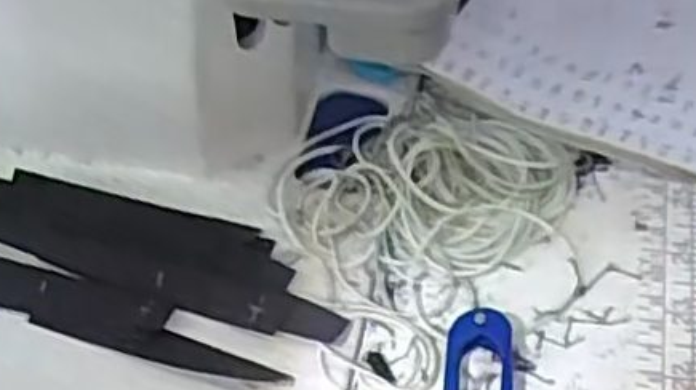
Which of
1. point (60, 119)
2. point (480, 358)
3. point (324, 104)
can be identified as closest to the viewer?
point (480, 358)

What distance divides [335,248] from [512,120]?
8.9cm

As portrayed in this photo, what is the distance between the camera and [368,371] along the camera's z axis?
329mm

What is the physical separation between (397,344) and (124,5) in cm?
14.3

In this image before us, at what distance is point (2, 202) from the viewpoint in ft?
1.20

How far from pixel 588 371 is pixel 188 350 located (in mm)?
129

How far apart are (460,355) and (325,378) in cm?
4.4

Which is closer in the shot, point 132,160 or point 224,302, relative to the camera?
point 224,302

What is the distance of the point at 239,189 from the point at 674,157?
161mm

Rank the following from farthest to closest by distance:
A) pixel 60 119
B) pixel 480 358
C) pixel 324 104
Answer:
pixel 324 104, pixel 60 119, pixel 480 358

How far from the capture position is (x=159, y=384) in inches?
12.81

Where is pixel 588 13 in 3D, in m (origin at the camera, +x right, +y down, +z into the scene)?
(0.100, -0.076, 0.429)

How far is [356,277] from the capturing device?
357 mm

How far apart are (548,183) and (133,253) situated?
0.488 feet

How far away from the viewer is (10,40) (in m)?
0.36

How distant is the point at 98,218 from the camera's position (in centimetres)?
36.5

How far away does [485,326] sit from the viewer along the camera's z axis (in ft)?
1.09

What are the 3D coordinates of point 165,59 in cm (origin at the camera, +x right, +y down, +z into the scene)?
(-6.2, -4.6, 35.7)

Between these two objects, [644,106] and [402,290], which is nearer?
[402,290]

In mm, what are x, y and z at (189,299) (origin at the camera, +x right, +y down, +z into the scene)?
(-53, 35, 346)

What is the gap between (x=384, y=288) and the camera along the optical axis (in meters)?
0.36

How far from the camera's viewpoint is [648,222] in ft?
1.19
